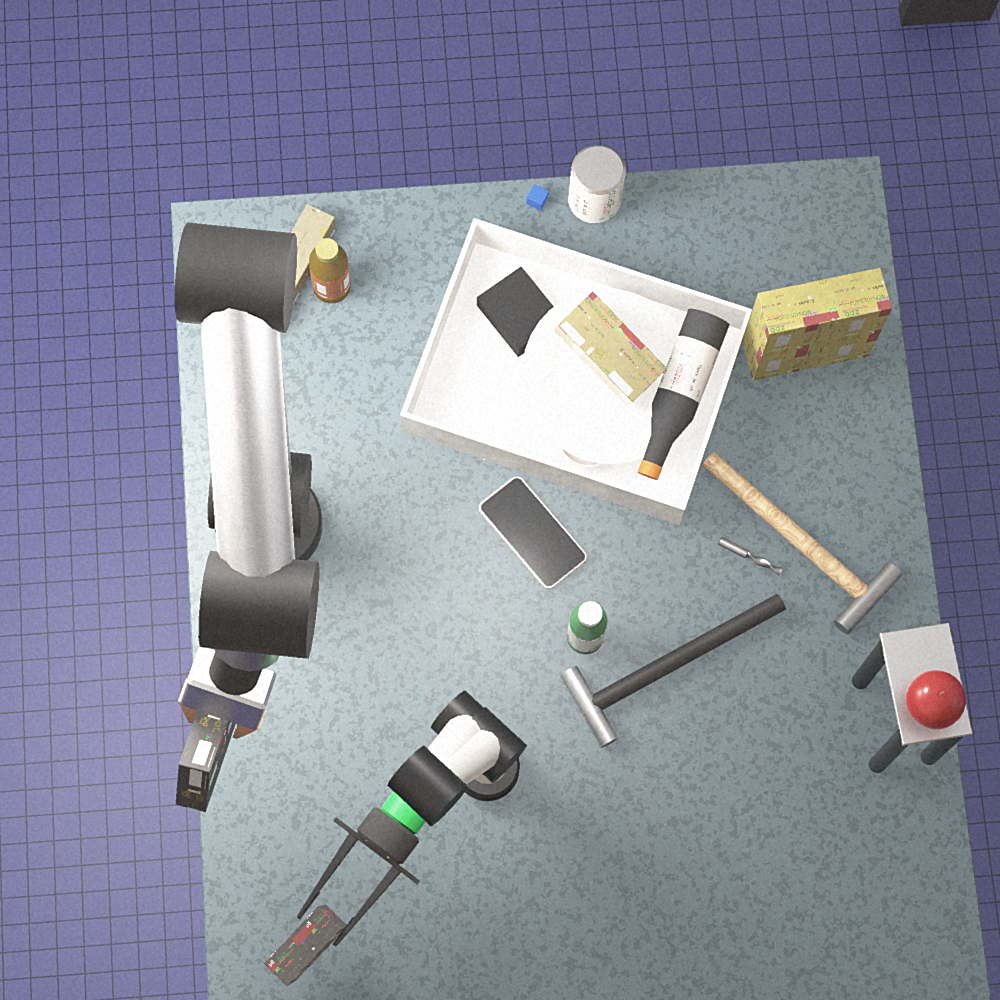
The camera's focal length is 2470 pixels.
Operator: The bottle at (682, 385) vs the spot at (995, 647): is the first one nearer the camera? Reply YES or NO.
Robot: YES
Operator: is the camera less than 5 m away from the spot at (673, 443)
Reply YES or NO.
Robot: YES
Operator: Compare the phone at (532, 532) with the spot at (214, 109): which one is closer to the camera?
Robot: That's the phone at (532, 532).
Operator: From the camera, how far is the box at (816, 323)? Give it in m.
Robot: Depth: 3.24 m.
